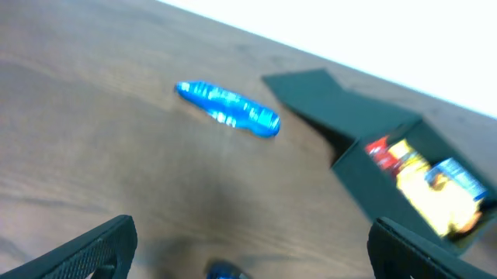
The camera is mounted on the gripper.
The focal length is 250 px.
Question: The blue packet at (237, 111) is to the right of the end effector, true? Return a boolean.
Answer: False

Question: What's the along-axis gap between the gripper tips and the blue packet at (237, 111) in cm? Use a full sentence.
Answer: The forward offset of the blue packet at (237, 111) from the gripper's fingertips along the gripper's axis is 31.3 centimeters.

